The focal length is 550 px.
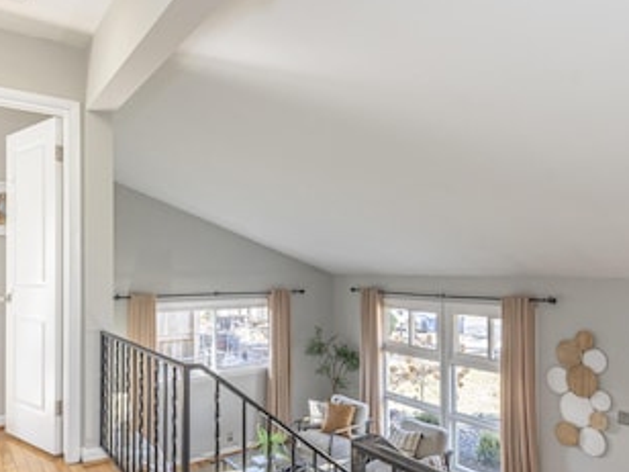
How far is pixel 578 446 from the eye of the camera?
4873mm

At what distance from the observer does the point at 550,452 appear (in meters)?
5.15

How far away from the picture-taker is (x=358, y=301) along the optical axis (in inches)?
313

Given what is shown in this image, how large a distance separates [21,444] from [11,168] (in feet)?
5.75

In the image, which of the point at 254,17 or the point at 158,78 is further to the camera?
the point at 158,78

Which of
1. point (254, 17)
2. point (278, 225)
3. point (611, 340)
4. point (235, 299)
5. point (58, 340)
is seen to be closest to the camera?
point (254, 17)

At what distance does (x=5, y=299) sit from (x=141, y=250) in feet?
11.1

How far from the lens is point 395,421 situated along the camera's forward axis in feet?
23.5

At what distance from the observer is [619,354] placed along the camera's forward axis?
181 inches

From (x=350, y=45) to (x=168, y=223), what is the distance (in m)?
5.27

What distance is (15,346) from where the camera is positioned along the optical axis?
142 inches

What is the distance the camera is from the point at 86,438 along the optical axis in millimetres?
3097

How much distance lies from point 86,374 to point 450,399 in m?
4.68

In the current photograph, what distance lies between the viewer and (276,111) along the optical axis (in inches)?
138

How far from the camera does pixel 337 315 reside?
8.33m

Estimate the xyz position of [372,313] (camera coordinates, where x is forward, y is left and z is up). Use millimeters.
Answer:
(7431, -829, -1098)

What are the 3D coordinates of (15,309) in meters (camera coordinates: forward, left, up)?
(3.64, 1.88, -0.49)

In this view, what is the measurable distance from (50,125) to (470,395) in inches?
204

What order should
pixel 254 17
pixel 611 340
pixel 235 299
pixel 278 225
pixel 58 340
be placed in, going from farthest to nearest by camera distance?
pixel 235 299, pixel 278 225, pixel 611 340, pixel 58 340, pixel 254 17

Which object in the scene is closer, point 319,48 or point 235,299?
point 319,48

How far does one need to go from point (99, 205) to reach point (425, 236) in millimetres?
2900

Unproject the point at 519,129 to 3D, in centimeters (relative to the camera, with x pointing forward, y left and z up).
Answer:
(278, -106, 53)
